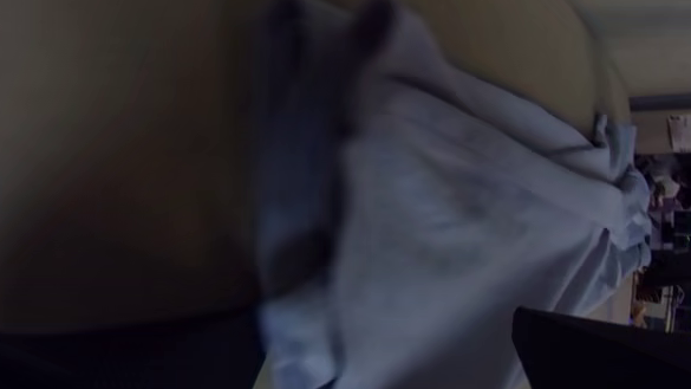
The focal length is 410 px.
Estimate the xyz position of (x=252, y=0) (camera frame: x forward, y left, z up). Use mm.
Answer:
(114, 30, 60)

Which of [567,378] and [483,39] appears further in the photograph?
[483,39]

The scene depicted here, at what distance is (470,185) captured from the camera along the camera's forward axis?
15.9cm

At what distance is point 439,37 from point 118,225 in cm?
16.3

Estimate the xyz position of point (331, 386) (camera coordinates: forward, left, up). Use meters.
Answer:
(0.115, 0.005, -0.058)

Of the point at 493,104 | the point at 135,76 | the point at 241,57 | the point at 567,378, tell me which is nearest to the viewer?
the point at 567,378

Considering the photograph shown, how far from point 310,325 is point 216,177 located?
0.048 metres

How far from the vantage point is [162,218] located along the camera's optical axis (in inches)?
3.81

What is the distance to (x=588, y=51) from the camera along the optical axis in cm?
44.8

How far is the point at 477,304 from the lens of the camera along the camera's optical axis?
6.56 inches

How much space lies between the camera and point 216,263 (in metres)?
0.107

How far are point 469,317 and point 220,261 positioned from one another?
108 millimetres

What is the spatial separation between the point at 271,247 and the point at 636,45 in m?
0.672

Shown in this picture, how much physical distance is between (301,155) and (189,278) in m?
0.048

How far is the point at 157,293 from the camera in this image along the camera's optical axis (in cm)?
9.5

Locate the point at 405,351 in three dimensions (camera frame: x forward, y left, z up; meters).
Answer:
(0.137, -0.021, -0.056)

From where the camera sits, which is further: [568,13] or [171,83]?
[568,13]

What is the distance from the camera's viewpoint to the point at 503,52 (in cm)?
24.0

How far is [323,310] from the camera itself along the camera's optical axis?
11.3 centimetres

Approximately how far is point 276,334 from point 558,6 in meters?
0.417

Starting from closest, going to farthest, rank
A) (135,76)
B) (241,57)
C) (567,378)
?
1. (567,378)
2. (135,76)
3. (241,57)

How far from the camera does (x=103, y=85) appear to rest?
0.085m

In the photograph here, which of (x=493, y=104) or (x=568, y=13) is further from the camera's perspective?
(x=568, y=13)
